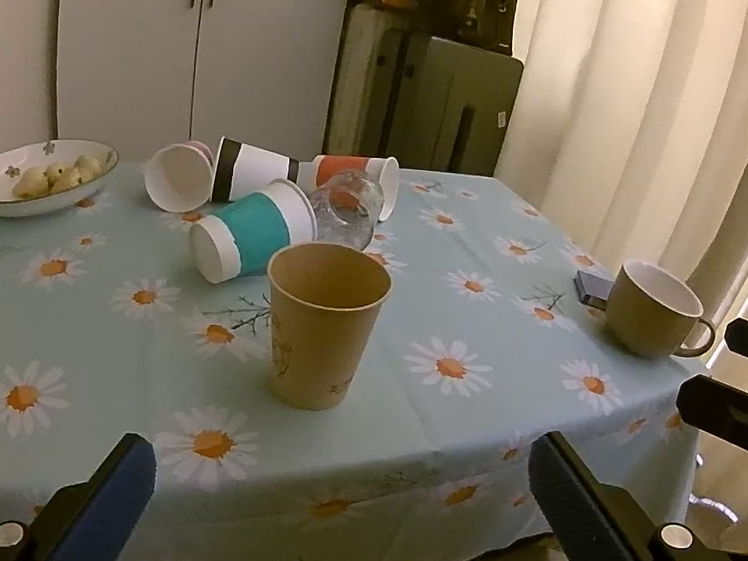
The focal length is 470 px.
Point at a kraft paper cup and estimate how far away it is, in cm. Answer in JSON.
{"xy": [324, 323], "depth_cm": 24.4}
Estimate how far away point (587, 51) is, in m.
1.012
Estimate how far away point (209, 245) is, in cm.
35.2
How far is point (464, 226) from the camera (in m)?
0.574
